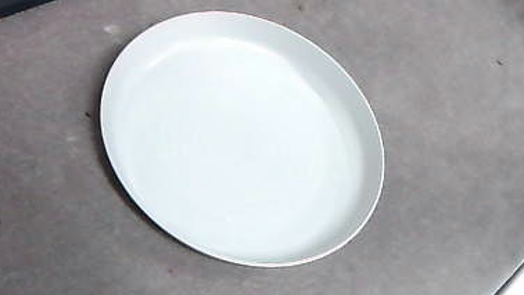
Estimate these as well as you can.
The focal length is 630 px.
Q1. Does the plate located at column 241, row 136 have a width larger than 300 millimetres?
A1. No.

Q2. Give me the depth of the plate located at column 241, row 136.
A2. 16.4 inches.

